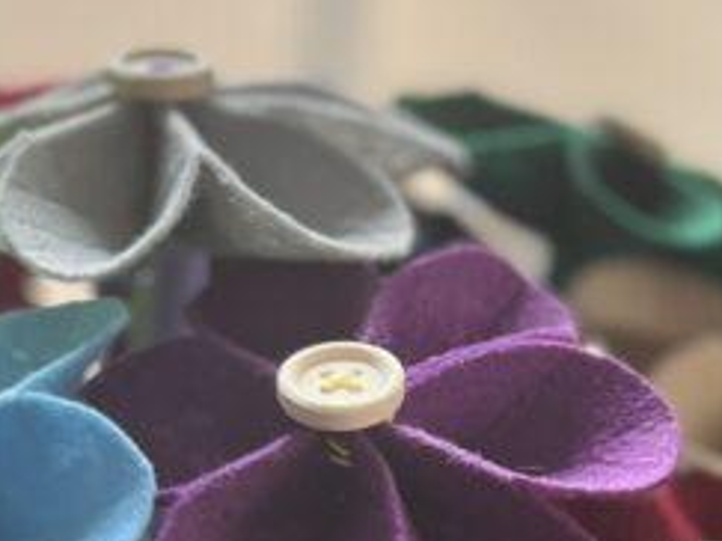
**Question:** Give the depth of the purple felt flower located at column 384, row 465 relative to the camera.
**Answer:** 37.4 cm

